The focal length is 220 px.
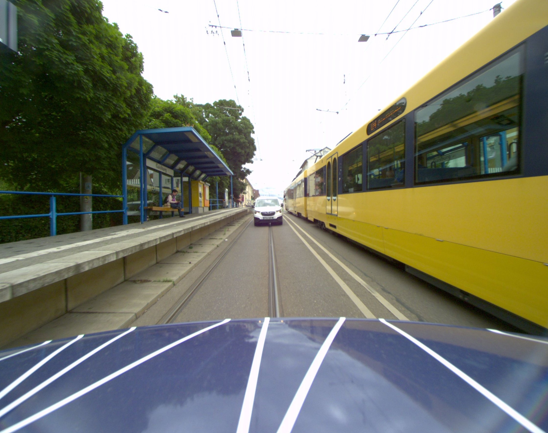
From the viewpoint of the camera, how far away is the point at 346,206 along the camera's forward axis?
6.42 meters

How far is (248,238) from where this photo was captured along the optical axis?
10268mm

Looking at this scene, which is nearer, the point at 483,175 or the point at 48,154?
the point at 483,175

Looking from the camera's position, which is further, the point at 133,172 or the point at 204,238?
the point at 204,238

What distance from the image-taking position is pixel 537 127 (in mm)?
1860

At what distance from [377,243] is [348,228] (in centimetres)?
166

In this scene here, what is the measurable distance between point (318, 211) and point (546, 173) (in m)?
8.17

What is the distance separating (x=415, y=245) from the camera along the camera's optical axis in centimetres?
342

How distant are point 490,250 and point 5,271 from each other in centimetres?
549

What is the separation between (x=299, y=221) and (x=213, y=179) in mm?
7881

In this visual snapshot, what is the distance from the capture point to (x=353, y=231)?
5.95 m

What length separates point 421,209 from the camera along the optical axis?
327cm

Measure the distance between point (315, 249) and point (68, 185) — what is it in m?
9.23

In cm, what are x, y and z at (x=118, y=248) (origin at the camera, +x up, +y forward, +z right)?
(-57, 395, -280)

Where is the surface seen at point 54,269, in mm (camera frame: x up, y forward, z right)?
(-656, 2709, -2713)

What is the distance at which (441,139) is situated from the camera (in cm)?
541

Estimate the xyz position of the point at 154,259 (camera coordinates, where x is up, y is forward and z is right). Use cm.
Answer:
(-102, 533, -288)

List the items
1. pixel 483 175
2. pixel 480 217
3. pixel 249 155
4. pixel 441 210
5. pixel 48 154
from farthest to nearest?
pixel 249 155
pixel 48 154
pixel 483 175
pixel 441 210
pixel 480 217

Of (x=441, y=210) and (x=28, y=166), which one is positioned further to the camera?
(x=28, y=166)

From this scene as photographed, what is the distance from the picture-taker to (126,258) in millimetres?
3237

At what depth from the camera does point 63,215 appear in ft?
25.8

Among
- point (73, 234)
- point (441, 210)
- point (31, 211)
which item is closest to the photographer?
point (441, 210)

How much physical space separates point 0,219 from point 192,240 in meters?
5.14
